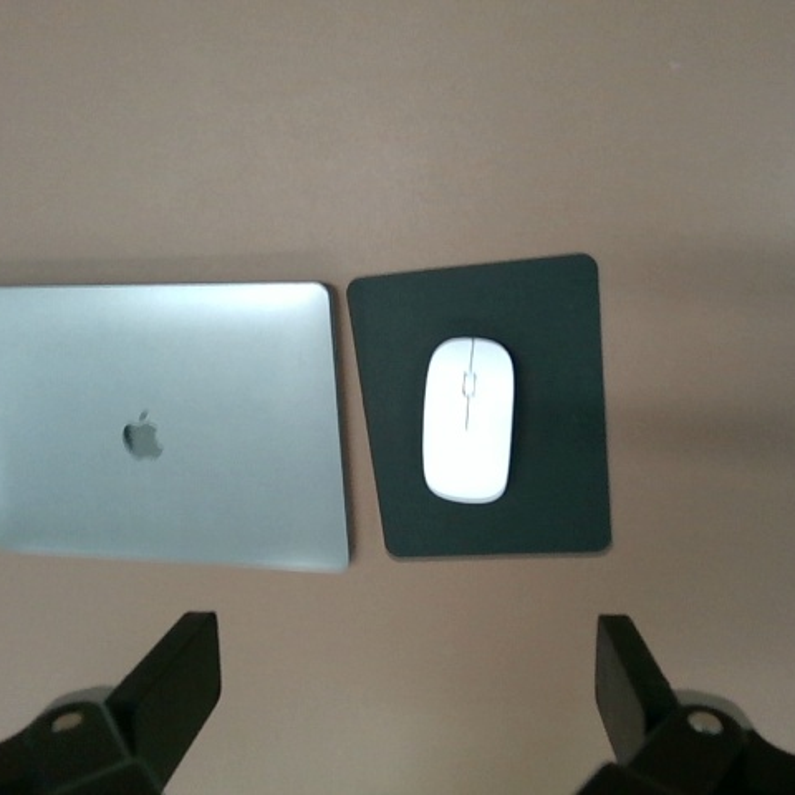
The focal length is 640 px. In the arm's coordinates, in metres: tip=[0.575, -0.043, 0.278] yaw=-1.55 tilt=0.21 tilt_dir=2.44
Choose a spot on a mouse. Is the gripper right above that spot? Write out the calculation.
Mouse: pixel (469, 418)
Going straight down, the gripper lands at: (488, 402)
Error right in the picture ≈ -0.012 m
Error up in the picture ≈ -0.011 m
Picture right, in the arm's axes = (cos(yaw), sin(yaw)) = (cos(-1.55), sin(-1.55)) = (0.021, -1.000)
Picture up, in the arm's axes = (-sin(yaw), cos(yaw)) = (1.000, 0.021)
Move = error right × picture right + error up × picture up = -0.012 × (0.021, -1.000) + (-0.011) × (1.000, 0.021) = (-0.011, 0.012) m
Goal = tip + move = (0.575, -0.043) + (-0.011, 0.012) = (0.564, -0.031) m
Distance to move = √((-0.011)² + 0.012²) = 0.016 m
Lined up (within 0.02 m)? 0.016 < 0.02, so yes
